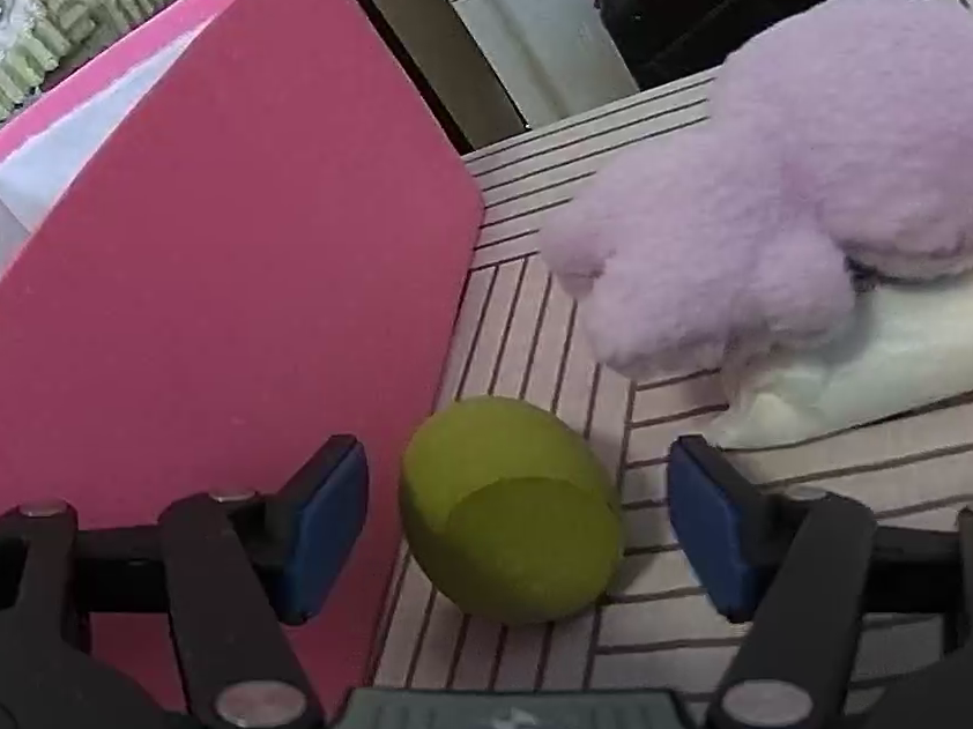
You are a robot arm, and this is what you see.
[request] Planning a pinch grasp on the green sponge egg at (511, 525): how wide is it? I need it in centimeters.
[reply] 3.9
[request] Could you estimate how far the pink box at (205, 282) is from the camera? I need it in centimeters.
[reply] 16.0
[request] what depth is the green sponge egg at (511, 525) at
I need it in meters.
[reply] 0.142
